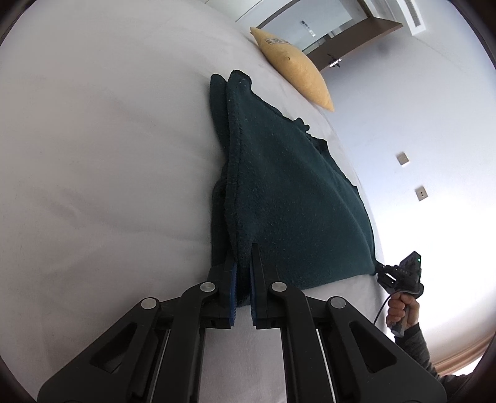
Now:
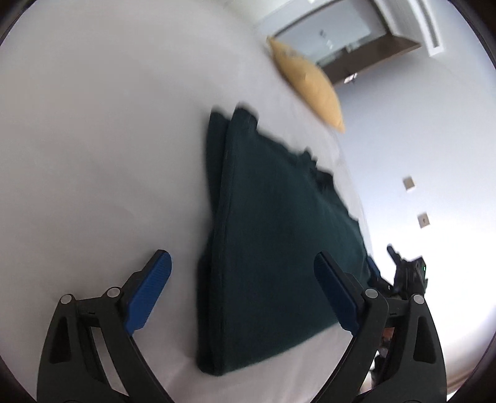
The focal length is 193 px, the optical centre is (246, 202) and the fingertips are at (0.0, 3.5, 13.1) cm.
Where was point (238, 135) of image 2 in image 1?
[237, 89]
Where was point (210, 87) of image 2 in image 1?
[204, 62]
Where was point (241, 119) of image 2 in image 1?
[237, 77]
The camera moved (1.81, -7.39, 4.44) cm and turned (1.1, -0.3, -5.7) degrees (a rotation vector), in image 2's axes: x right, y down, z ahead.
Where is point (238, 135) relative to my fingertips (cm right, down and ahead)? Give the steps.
Same point in image 1: (237, 89)
Lens distortion: too large to triangulate
Depth by eye ≈ 18.9 cm
Right of the camera ≈ -0.8 cm
Down from the camera ≈ -6.9 cm
From the fingertips = (right, down, depth) - fingertips = (-0.8, -6.9, 18.9) - (0.0, 3.5, 13.1) = (-0.8, -10.4, 5.8) cm
Between the fingers? no
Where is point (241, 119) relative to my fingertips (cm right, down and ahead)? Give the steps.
Same point in image 1: (237, 77)
Lens distortion: too large to triangulate
Depth by eye ≈ 20.5 cm
Right of the camera ≈ -0.6 cm
Down from the camera ≈ -9.4 cm
From the fingertips = (right, down, depth) - fingertips = (-0.6, -9.4, 20.5) - (0.0, 3.5, 13.1) = (-0.6, -12.9, 7.4) cm
Between the fingers? no
